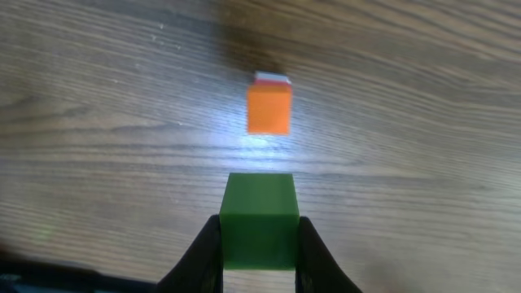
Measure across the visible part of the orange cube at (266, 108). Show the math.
Physical span ≈ 2.5 cm
Opposite edges: (248, 108), (290, 110)
Span in the image = √((290 - 248)² + (110 - 108)²) = 42 px
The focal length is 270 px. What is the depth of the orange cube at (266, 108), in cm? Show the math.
Depth = focal length · physical span / span in the image = 270 · 2.5 / 42 = 16.1 cm
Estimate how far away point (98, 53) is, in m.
0.218
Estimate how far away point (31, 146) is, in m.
0.249
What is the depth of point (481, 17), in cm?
20.6
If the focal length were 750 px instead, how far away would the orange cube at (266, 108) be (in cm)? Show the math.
Depth = focal length · physical span / span in the image = 750 · 2.5 / 42 = 44.6 cm
